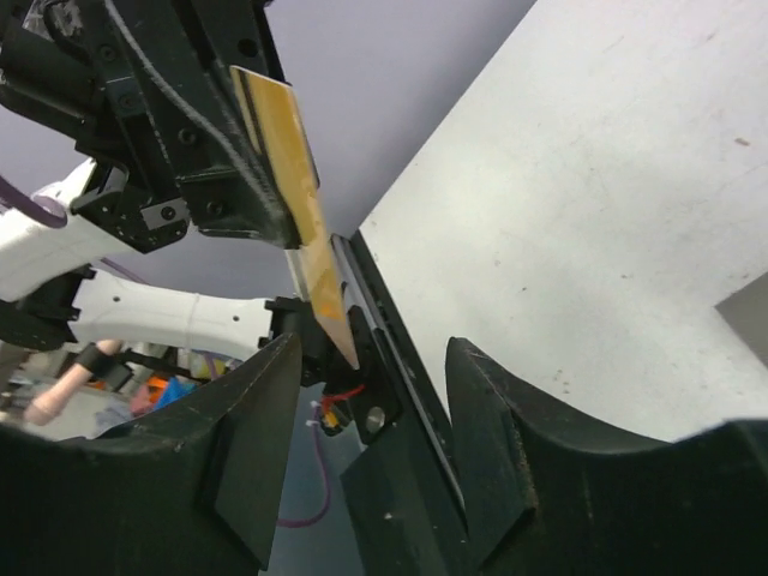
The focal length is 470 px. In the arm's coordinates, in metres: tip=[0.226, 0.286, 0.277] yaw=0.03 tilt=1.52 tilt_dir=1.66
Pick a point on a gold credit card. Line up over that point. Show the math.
Gold credit card: pixel (265, 99)
Going straight down, the gripper lands at: (694, 484)
Gap right in the picture ~ 0.017 m, after correcting for the viewing angle (in raw pixels, the point is left of the landing spot)
Gap up in the picture ~ 0.057 m
Picture right, in the arm's axes = (cos(yaw), sin(yaw)) = (cos(0.03), sin(0.03)) = (1.000, 0.030)
Picture up, in the arm's axes = (-sin(yaw), cos(yaw)) = (-0.030, 1.000)
Move = gap right * picture right + gap up * picture up = 0.017 * (1.000, 0.030) + 0.057 * (-0.030, 1.000) = (0.015, 0.058) m
Target = tip + move = (0.226, 0.286) + (0.015, 0.058) = (0.241, 0.344) m
Distance to move = sqrt(0.015**2 + 0.058**2) = 0.060 m
Lined up already (within 0.02 m)? 0.060 >= 0.02, so no
